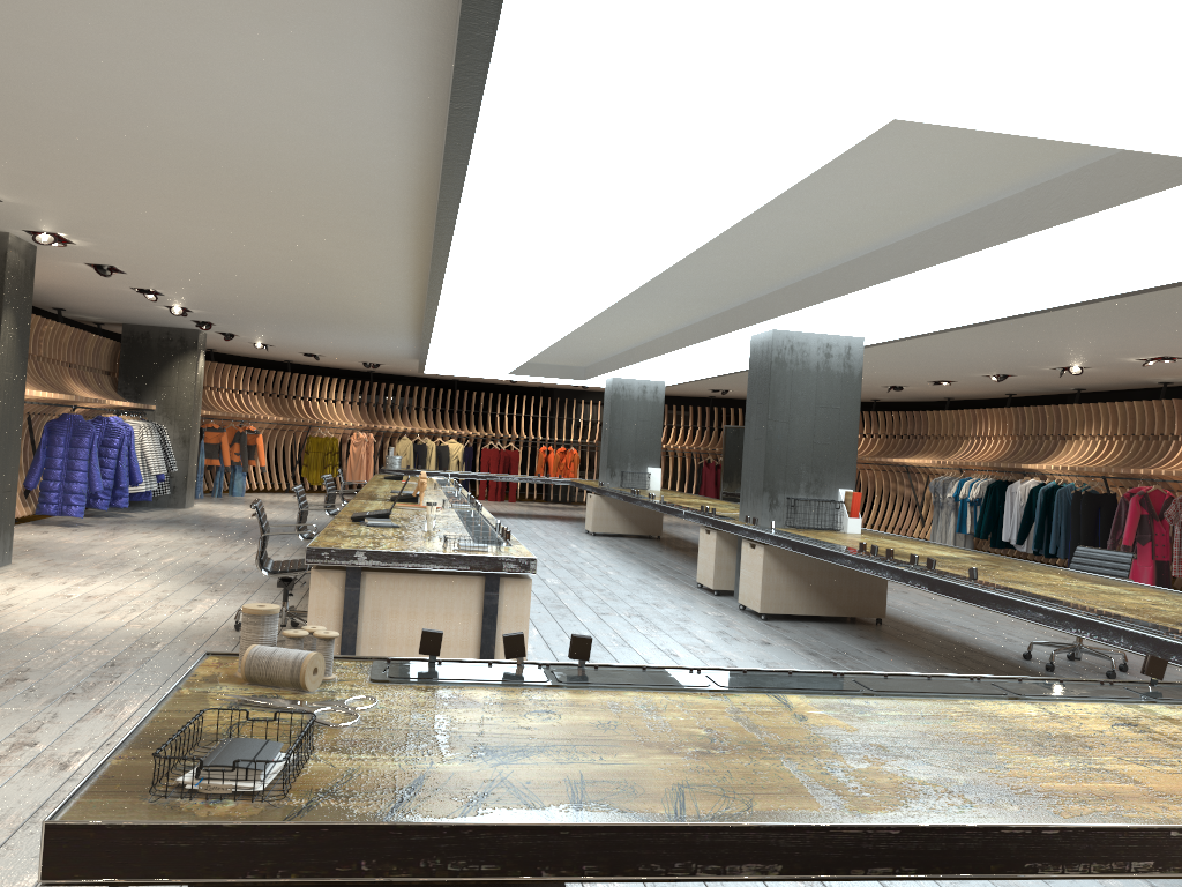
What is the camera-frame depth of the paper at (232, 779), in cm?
170.5
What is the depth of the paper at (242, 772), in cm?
171.8
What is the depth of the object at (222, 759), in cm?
172.1
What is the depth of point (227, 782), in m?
1.716
